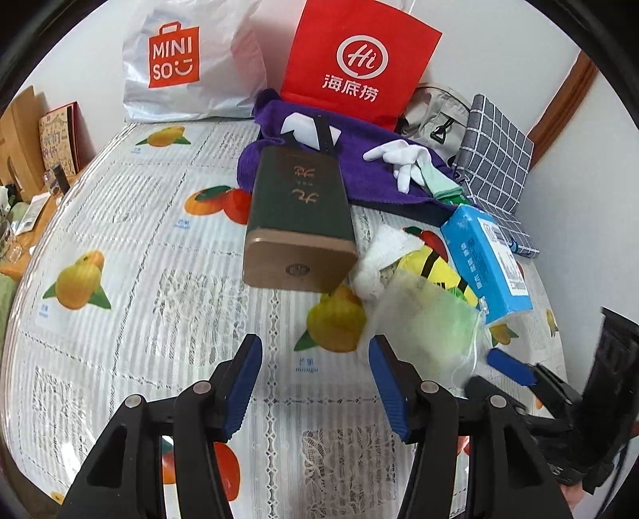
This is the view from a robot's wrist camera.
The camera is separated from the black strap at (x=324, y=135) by 29.5 cm.
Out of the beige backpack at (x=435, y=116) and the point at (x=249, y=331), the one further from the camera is the beige backpack at (x=435, y=116).
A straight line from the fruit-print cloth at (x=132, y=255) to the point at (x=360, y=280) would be 20.9 cm long.
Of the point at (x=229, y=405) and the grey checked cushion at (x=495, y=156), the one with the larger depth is the grey checked cushion at (x=495, y=156).
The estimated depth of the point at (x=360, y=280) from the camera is 21.4 cm.
